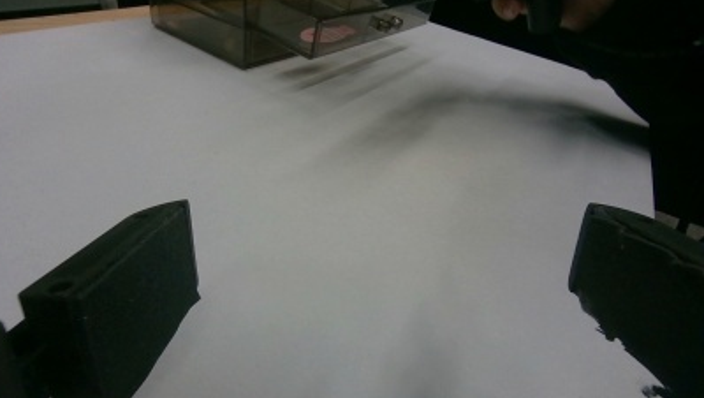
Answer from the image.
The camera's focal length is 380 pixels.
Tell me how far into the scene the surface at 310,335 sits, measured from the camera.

0.150 m

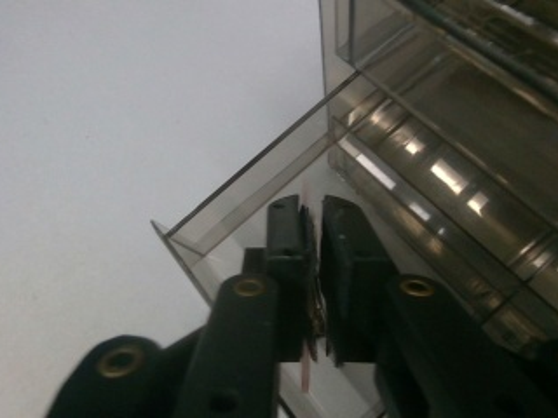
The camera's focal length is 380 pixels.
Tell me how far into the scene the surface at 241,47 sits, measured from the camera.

0.214 m

